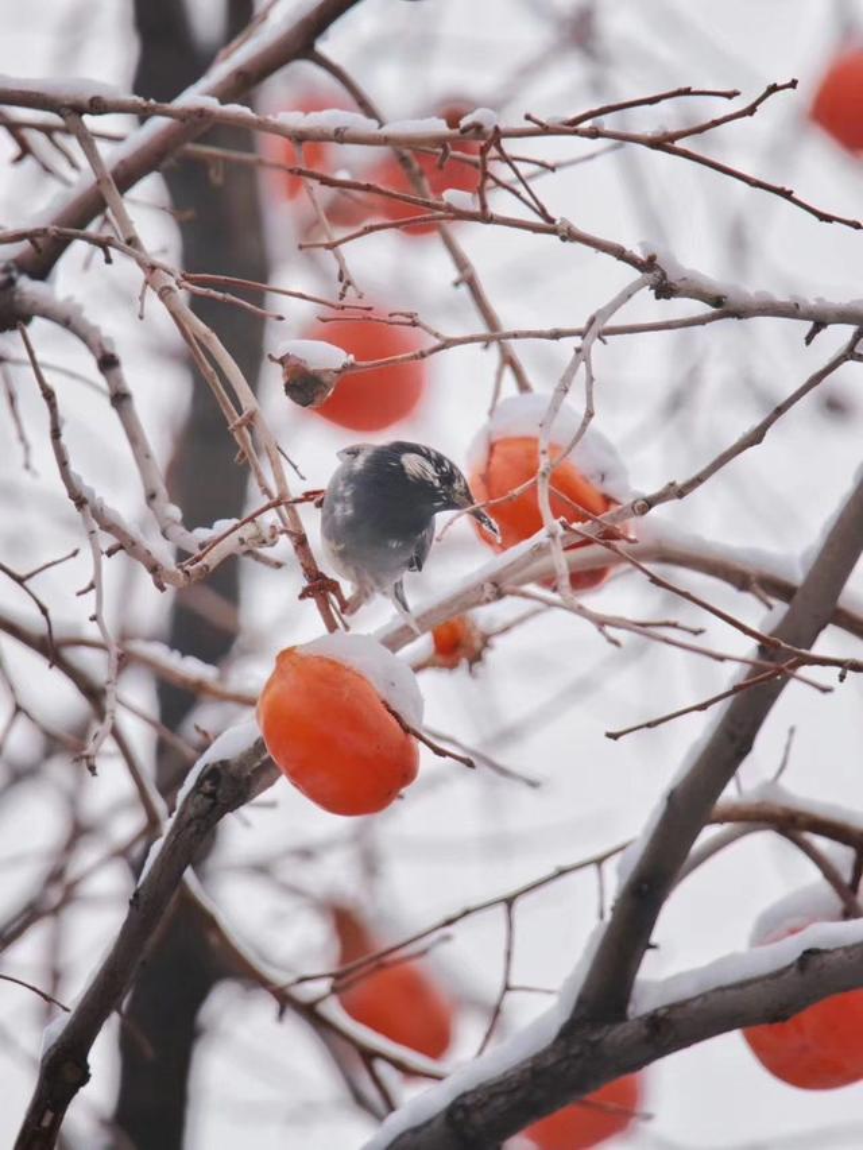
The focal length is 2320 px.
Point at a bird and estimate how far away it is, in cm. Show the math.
Pixel: (390, 515)
Opposite edges: (348, 610), (426, 446)
Size in pixels = sqrt((426 - 348)^2 + (610 - 446)^2) = 182 px
True size: about 6.9 cm
Distance from the camera = focal length * true size / size in pixels = 2320 * 6.9 / 182 = 88.0 cm
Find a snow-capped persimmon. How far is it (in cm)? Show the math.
Pixel: (522, 467)
Opposite edges: (491, 419), (607, 576)
Size in pixels = sqrt((607 - 491)^2 + (576 - 419)^2) = 195 px
True size: about 8.3 cm
Distance from the camera = focal length * true size / size in pixels = 2320 * 8.3 / 195 = 98.7 cm
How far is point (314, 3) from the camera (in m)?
1.00
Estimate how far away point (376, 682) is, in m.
0.82
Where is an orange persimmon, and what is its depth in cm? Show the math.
Pixel: (335, 734)
Opposite edges: (277, 658), (390, 802)
Size in pixels = sqrt((390 - 277)^2 + (802 - 658)^2) = 183 px
True size: about 6.4 cm
Distance from the camera = focal length * true size / size in pixels = 2320 * 6.4 / 183 = 81.1 cm
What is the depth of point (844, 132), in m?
1.31
